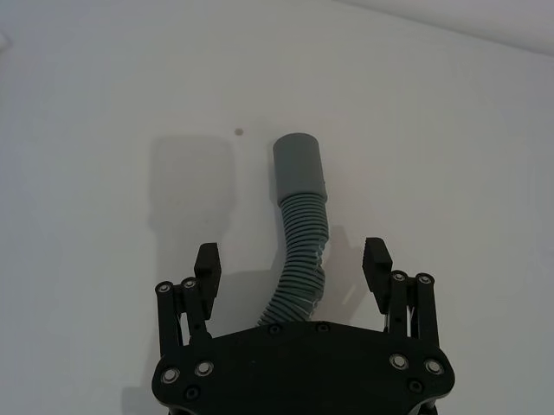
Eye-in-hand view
Estimate the distance from the camera to the point at (228,128).
a: 20.6 centimeters b: 12.1 centimeters
a
What distance is the point at (132,264) from the camera at?
a: 27.8 centimeters b: 78.5 centimeters c: 46.7 centimeters d: 16.5 centimeters
d
Checking: how far is the table @ (467,130) from my camera right now?
a: 56.8 centimeters b: 22.1 centimeters c: 13.8 centimeters d: 35.4 centimeters
b
I want to know how far the point at (237,302) is from the camera.
a: 8.0 centimeters b: 16.5 centimeters c: 3.8 centimeters
b
What's the depth to the point at (38,118)?
a: 41.2 centimeters b: 4.8 centimeters c: 20.1 centimeters d: 9.8 centimeters
c
What's the camera's distance to the point at (253,281)?
a: 42.0 centimeters b: 17.0 centimeters c: 26.7 centimeters
b
What is the Euclidean distance between the table @ (467,130) and the point at (22,264)?
a: 12.1 centimeters b: 26.4 centimeters
b
